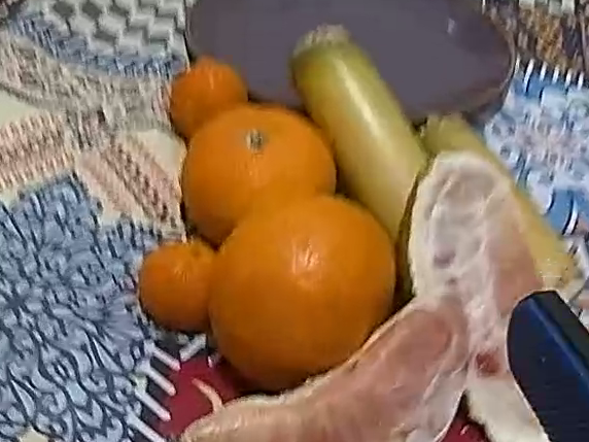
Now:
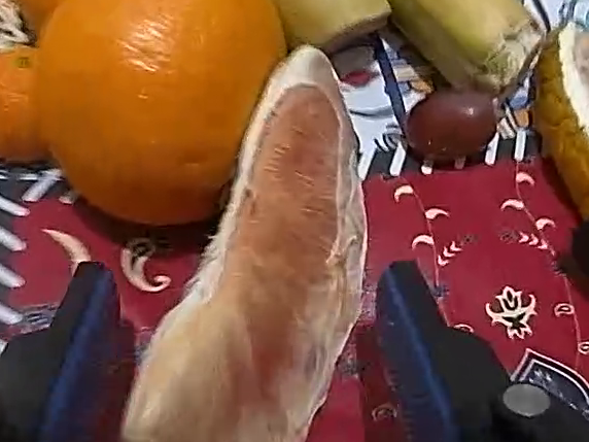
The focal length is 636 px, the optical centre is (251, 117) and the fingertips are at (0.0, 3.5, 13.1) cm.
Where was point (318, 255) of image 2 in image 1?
[388, 421]
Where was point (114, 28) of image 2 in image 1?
[283, 252]
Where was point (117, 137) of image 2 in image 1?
[273, 331]
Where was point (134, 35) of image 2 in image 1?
[298, 261]
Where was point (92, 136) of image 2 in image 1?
[254, 326]
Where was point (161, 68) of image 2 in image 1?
[314, 288]
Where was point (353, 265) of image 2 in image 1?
out of view
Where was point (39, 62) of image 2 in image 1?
[215, 262]
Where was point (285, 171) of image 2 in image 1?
[391, 359]
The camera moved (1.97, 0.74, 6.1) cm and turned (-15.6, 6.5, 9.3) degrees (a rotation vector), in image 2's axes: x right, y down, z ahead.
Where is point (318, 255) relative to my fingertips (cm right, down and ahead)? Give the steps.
Match in image 1: (388, 421)
Lens distortion: too large to triangulate
Estimated depth ~ 13.0 cm
Right of the camera = (x - centre x) * depth / focal length = (318 - 251) * 13.0 / 636 = 1.4 cm
Down from the camera = (y - centre y) * depth / focal length = (255 - 117) * 13.0 / 636 = 2.8 cm
Offset = (right, down, depth) - fingertips = (1.4, 2.8, 13.0) - (0.0, 3.5, 13.1) = (1.4, -0.7, -0.1) cm
Between the fingers? yes
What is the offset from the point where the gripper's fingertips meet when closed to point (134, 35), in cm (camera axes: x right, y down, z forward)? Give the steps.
Match in image 1: (298, 261)
Lens distortion: small
Without the rotation = (298, 261) rotated by (15.6, -6.5, -9.3) degrees = (234, 82)
Parallax in x = 234 - 134 = 100 px
Pixels from centre = 234 - 251 = -17 px
Depth = (focal length * move right - pixels from centre * move ahead) / parallax = (636 * 1.97 - (-17) * 6.1) / 100 = (1252.92 - (-103.7)) / 100 = 1356.62 / 100 = 13.6 cm
Right of the camera = (x - centre x) * depth / focal length = (134 - 251) * 13.6 / 636 = -2.5 cm
Down from the camera = (y - centre y) * depth / focal length = (35 - 117) * 13.6 / 636 = -1.8 cm
Offset = (right, down, depth) - fingertips = (-2.5, -1.8, 13.6) - (0.0, 3.5, 13.1) = (-2.5, -5.3, 0.5) cm
Between the fingers? no
